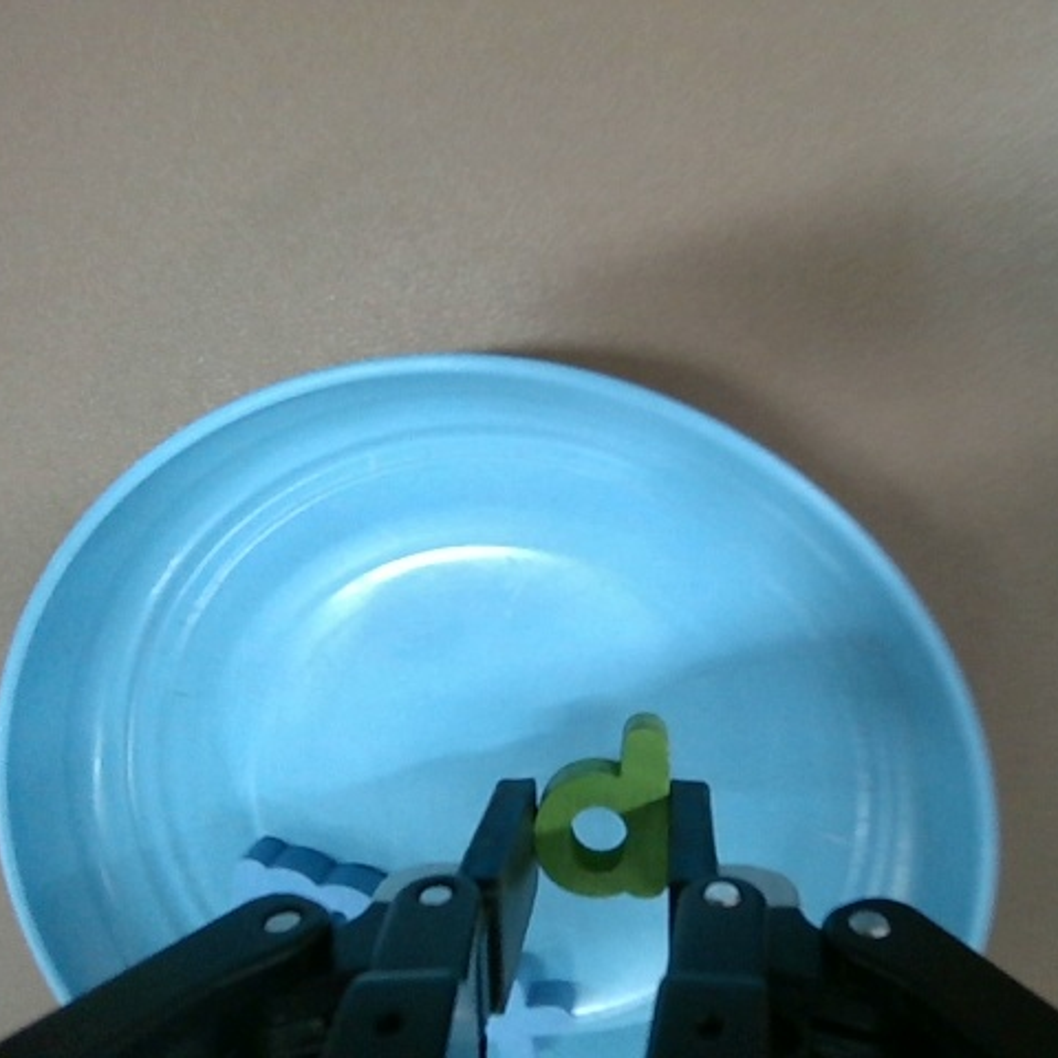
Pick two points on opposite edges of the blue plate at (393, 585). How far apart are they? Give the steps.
Real span ~ 17.8 cm
Opposite edges: (0, 690), (940, 636)
Span in pixels = sqrt((940 - 0)**2 + (690 - 636)**2) = 942 px
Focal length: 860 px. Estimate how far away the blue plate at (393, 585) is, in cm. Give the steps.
Depth = focal length * real span / span in pixels = 860 * 17.8 / 942 = 16.3 cm
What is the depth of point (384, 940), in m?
0.107
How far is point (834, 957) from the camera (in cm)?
10.7
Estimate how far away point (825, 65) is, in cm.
15.6
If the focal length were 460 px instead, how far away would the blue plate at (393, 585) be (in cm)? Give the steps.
Depth = focal length * real span / span in pixels = 460 * 17.8 / 942 = 8.7 cm
